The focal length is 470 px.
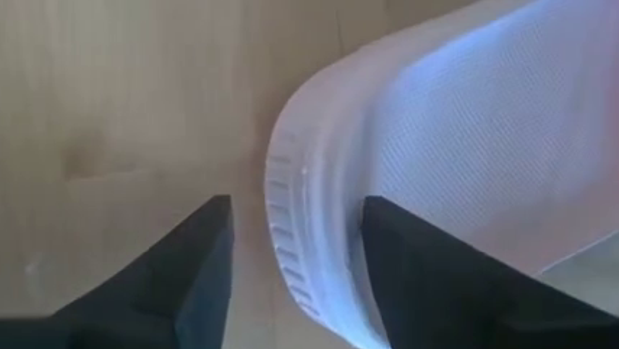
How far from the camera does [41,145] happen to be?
0.093 metres

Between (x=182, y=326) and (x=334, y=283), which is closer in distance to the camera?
(x=182, y=326)

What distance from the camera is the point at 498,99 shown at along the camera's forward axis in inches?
6.03

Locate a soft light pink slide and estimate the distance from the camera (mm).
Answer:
[496, 128], 155 mm

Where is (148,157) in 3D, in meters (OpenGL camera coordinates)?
(-0.037, 0.004, -0.105)

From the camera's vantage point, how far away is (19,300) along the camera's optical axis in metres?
0.094

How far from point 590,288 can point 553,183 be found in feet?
0.238

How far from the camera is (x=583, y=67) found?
0.173 meters

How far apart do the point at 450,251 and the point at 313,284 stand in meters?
0.046

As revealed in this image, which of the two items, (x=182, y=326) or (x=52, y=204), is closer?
(x=182, y=326)

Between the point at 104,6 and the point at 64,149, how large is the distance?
3.2cm

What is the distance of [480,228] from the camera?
15.6 centimetres

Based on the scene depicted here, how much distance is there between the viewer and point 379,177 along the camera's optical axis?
0.130 meters

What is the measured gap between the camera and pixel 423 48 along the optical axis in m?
0.133

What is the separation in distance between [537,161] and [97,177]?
0.140 metres

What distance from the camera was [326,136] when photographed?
111mm

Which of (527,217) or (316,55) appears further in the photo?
(527,217)

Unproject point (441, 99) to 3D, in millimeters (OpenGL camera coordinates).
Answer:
(38, 22, -140)
